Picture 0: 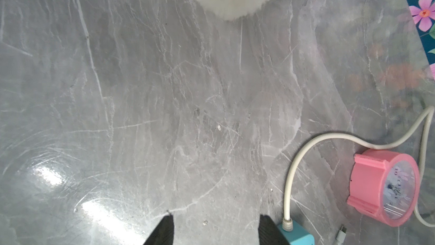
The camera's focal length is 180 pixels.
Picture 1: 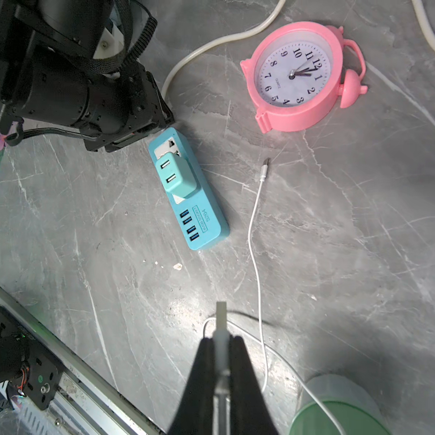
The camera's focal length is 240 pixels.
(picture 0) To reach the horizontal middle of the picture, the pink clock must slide left.
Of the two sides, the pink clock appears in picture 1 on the right.
